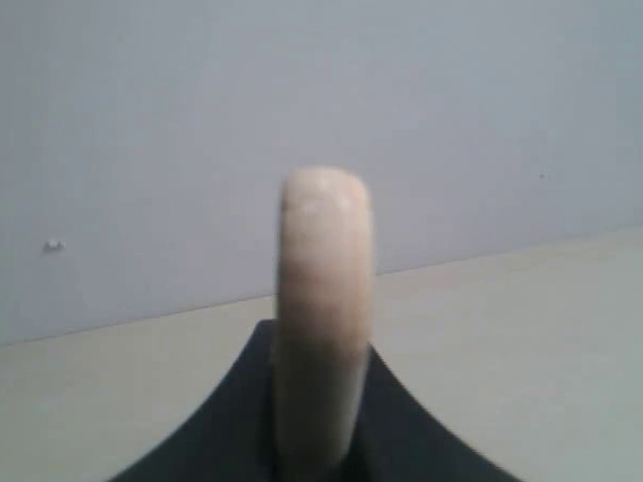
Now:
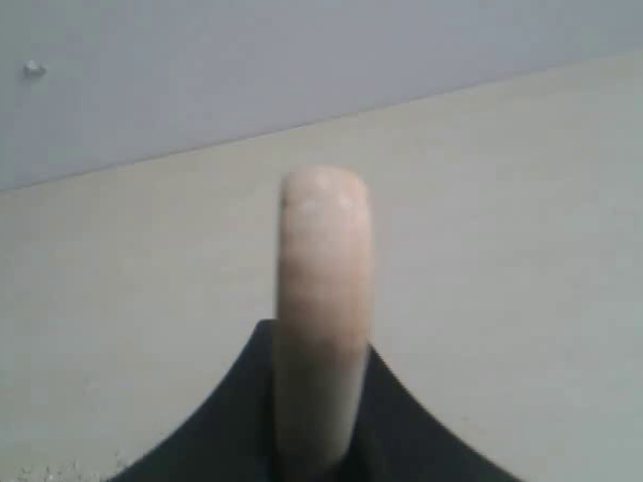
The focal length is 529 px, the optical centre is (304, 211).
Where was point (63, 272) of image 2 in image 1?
[50, 428]
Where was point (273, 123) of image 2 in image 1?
[252, 293]
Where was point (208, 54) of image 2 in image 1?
[197, 237]
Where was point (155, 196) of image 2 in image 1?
[141, 357]
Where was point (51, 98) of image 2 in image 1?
[66, 268]
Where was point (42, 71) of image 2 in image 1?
[60, 247]
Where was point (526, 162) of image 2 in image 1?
[453, 351]
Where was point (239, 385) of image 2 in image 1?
on the gripper
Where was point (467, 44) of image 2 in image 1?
[414, 237]
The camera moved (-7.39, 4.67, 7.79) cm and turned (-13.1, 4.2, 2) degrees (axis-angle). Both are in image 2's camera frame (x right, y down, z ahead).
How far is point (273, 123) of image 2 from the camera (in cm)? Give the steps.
Match in image 1: (252, 293)
Lens distortion: small
Without the rotation = (252, 293) rotated by (13.1, -4.2, -2) degrees = (214, 174)
Parallax in x = 214 - 273 = -59 px
Pixels from centre = 214 - 304 = -90 px
Depth = (focal length * move right - pixels from centre * move ahead) / parallax = (529 * (-7.39) - (-90) * 7.79) / (-59) = (-3909.31 - (-701.1)) / (-59) = -3208.21 / (-59) = 54.4 cm
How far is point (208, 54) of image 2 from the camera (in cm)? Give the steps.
Match in image 1: (197, 237)
Lens distortion: small
Without the rotation = (197, 237) rotated by (13.1, -4.2, -2) degrees = (153, 119)
Parallax in y = 119 - 54 = 65 px
Pixels from centre = 119 - 211 = -92 px
Depth = (focal length * move down - pixels from centre * move ahead) / parallax = (529 * 4.67 - (-92) * 7.79) / 65 = (2470.43 - (-716.68)) / 65 = 3187.11 / 65 = 49.0 cm
